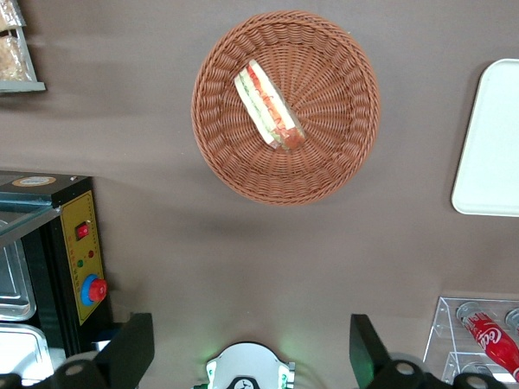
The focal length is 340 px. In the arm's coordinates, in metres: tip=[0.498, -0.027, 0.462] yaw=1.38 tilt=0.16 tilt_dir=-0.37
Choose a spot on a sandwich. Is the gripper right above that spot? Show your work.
Sandwich: at (270, 105)
Where the gripper would land: (277, 159)
Offset right in the picture: about -0.007 m
Offset up in the picture: about 0.092 m
Picture right, in the arm's axes = (cos(yaw), sin(yaw)) = (cos(1.38), sin(1.38)) = (0.190, 0.982)
Picture up, in the arm's axes = (-sin(yaw), cos(yaw)) = (-0.982, 0.190)
Move = offset right * picture right + offset up * picture up = -0.007 * (0.190, 0.982) + 0.092 * (-0.982, 0.190) = (-0.092, 0.011) m
Target = tip + move = (0.498, -0.027) + (-0.092, 0.011) = (0.406, -0.016) m
Distance to move = sqrt((-0.092)^2 + 0.011^2) = 0.093 m
Lined up (within 0.02 m)? 0.093 >= 0.02, so no
